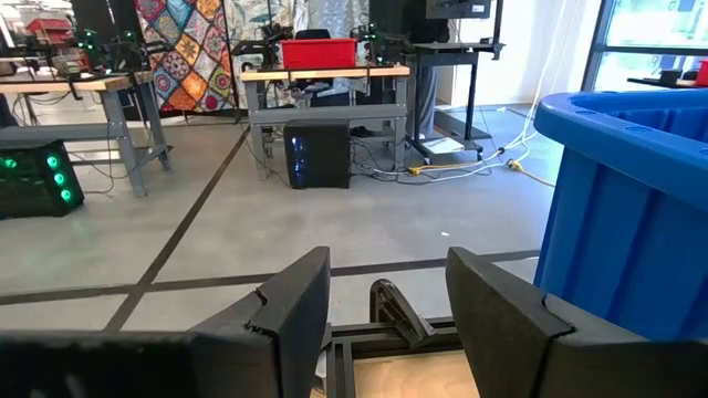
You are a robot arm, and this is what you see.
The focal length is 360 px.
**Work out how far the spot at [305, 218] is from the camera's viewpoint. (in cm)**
Roughly 237.9 cm.

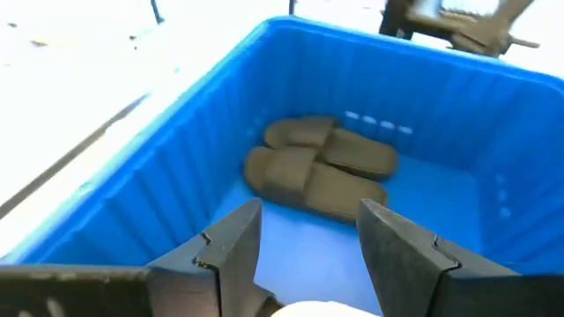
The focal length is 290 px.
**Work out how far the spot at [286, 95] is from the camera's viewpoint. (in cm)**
Roughly 55.4 cm.

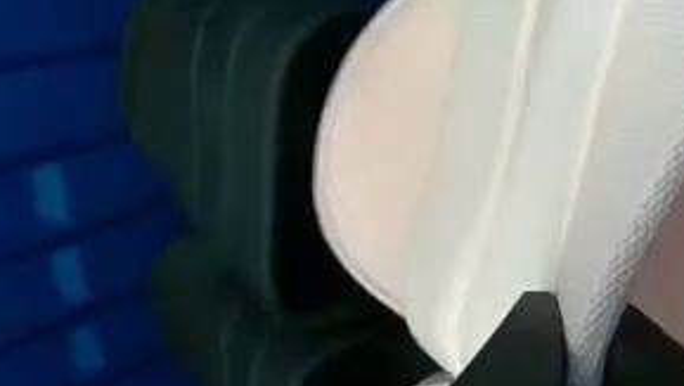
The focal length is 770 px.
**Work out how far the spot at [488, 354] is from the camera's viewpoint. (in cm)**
Roughly 8.2 cm.

